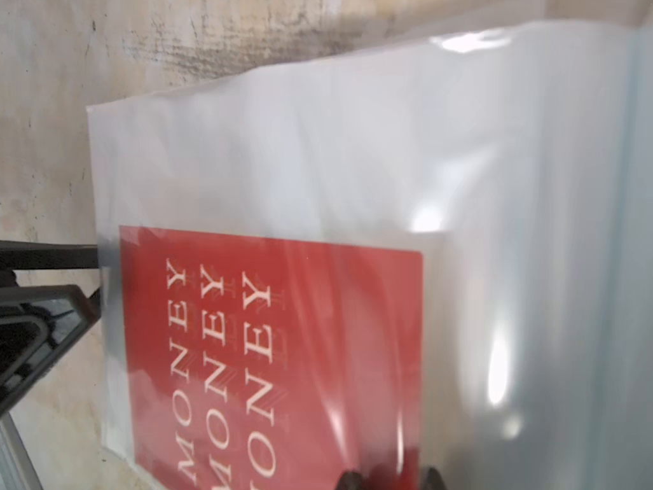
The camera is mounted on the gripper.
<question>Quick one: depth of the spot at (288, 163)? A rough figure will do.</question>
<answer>11 centimeters</answer>
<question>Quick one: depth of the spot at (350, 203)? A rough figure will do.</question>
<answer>10 centimeters</answer>
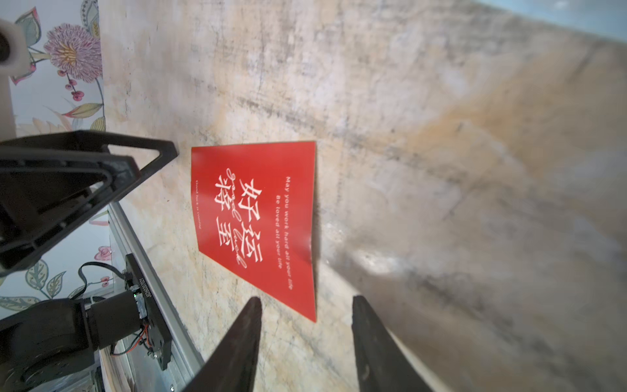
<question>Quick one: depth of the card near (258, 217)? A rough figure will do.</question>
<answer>14 centimeters</answer>
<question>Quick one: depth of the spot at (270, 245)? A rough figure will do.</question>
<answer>13 centimeters</answer>
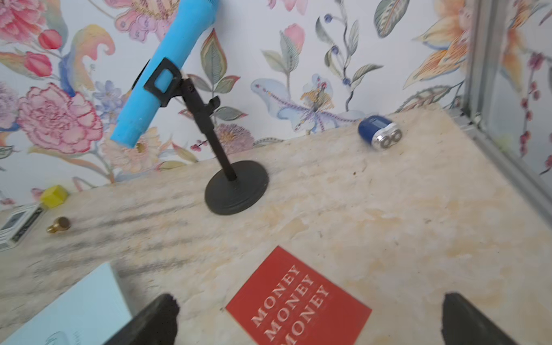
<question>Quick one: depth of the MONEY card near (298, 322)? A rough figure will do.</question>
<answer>30 centimeters</answer>
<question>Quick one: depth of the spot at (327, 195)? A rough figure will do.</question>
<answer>42 centimeters</answer>
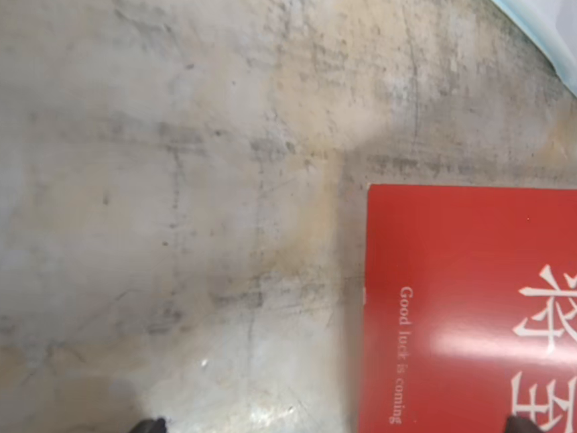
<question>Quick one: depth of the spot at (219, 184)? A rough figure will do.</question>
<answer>11 centimeters</answer>
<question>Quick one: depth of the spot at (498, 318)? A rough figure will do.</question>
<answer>12 centimeters</answer>
